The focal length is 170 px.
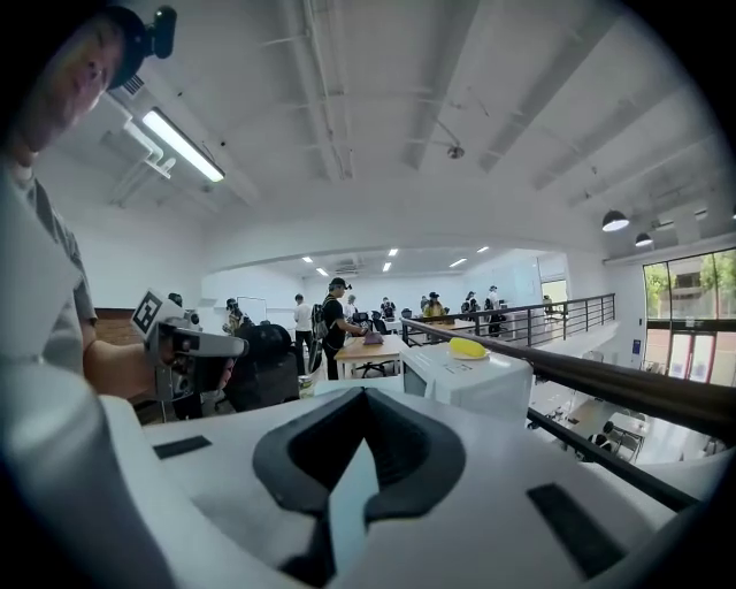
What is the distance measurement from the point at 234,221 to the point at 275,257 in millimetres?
1202

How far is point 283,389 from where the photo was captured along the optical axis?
858 mm

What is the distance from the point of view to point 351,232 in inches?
96.82

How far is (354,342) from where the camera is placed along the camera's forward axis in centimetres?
239.1

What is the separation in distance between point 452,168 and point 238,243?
154.11 inches

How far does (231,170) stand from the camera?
5.435ft

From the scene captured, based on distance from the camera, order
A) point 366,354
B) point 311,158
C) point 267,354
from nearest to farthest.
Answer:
point 267,354 → point 366,354 → point 311,158

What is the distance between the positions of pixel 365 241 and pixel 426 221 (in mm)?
1013

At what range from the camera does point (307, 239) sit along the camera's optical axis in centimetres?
244.6

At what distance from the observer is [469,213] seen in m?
2.54

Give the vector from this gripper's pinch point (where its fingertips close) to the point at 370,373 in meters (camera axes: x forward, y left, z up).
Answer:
(2.966, -0.036, -1.326)

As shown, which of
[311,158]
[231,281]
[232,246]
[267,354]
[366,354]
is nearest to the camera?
[267,354]

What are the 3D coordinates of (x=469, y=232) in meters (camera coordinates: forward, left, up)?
(2.524, -1.655, 1.091)

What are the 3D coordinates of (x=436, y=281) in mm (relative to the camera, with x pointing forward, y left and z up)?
(5706, -2302, 611)

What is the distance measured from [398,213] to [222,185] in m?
2.85

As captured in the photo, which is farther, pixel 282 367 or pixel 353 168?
pixel 353 168

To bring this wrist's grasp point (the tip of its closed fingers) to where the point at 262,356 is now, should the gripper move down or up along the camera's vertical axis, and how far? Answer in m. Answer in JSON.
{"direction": "down", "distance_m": 0.252}

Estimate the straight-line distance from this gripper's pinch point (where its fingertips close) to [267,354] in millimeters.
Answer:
952

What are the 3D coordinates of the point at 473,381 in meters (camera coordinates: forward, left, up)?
(0.355, -0.248, -0.197)

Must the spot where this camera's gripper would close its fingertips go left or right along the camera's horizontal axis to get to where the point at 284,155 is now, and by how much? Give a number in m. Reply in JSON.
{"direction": "left", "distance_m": 1.170}

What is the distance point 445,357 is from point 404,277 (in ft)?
17.25

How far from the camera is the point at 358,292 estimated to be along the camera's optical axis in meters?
5.65

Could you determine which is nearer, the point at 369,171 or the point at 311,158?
the point at 311,158

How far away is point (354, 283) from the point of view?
5616 mm

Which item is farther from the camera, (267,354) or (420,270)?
(420,270)

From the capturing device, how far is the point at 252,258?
243.0cm

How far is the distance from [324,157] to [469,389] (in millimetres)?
2779
